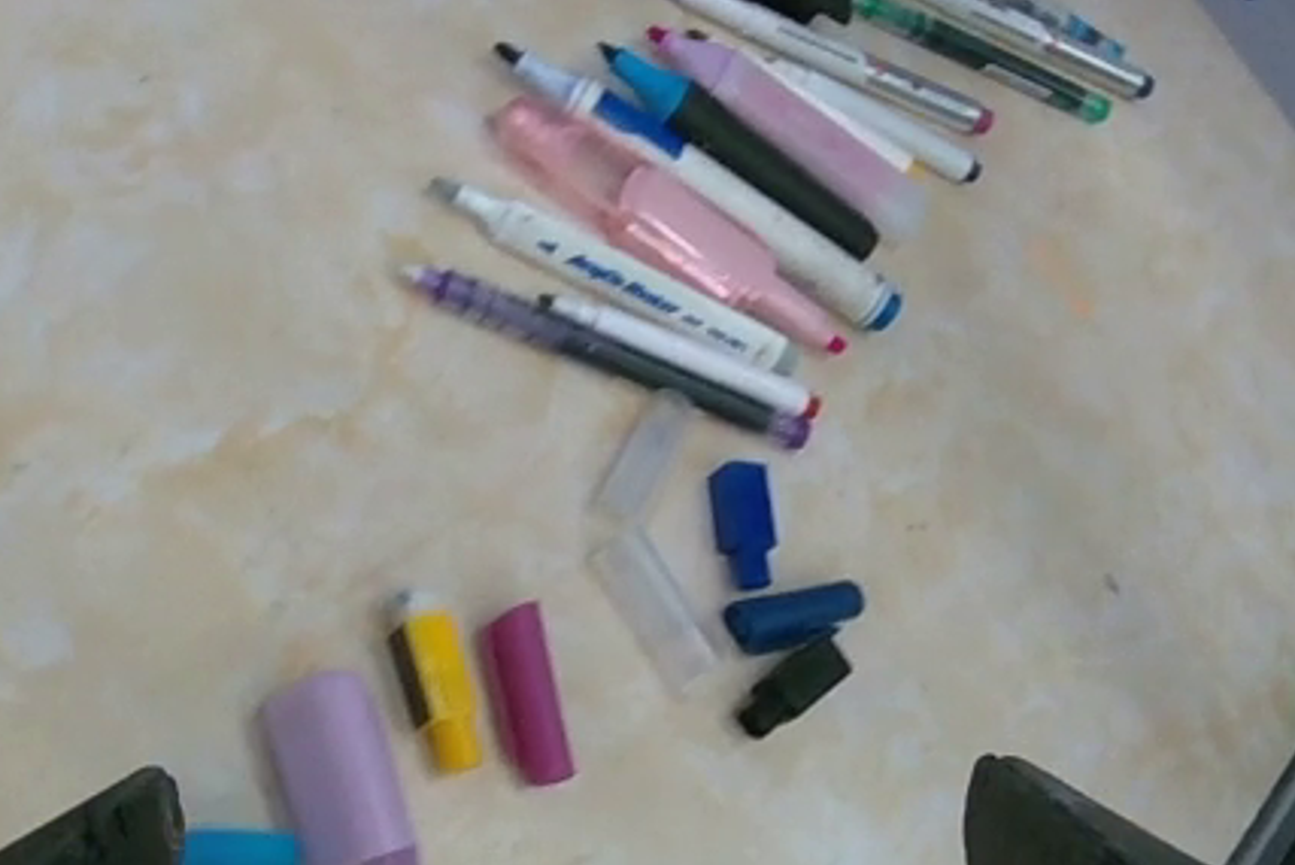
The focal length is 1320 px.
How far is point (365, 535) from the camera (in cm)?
30.4
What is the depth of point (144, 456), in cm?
28.6
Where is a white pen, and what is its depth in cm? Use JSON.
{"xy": [799, 44], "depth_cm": 42.2}
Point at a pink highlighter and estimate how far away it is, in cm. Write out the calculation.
Position in the image: (574, 159)
Opposite edges: (501, 109), (841, 348)
Size in the image = sqrt((841 - 501)**2 + (348 - 109)**2) = 416 px
Actual size ~ 11.8 cm
Distance from the camera = focal length * actual size / size in the image = 1320 * 11.8 / 416 = 37.4 cm
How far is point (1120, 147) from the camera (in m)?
0.50
